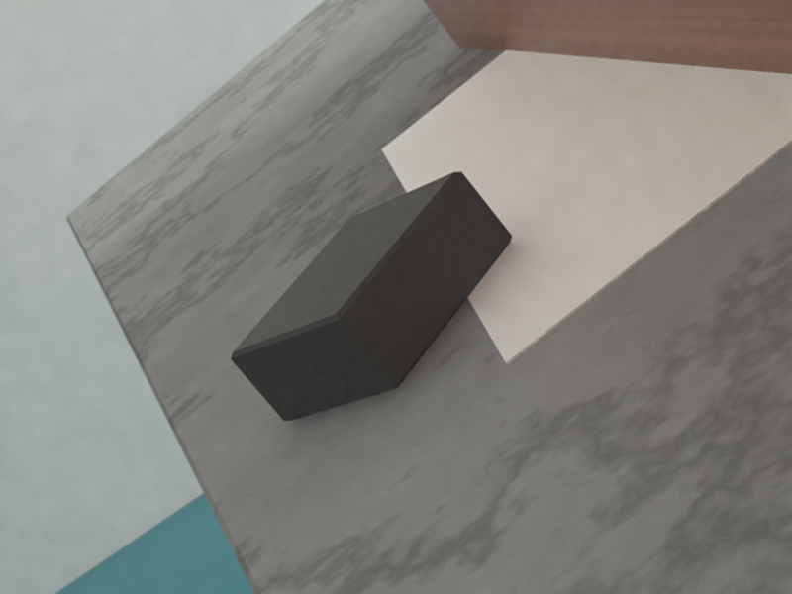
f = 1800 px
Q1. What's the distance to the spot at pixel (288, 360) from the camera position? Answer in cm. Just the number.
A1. 45.7

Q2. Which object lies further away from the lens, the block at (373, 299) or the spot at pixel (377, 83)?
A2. spot at pixel (377, 83)

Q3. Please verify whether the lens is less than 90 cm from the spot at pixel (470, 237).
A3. yes

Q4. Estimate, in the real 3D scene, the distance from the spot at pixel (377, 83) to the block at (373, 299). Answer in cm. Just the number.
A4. 35.8

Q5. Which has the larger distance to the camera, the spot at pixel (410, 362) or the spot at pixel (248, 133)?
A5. spot at pixel (248, 133)

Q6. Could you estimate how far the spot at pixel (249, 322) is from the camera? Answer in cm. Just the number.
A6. 59.5

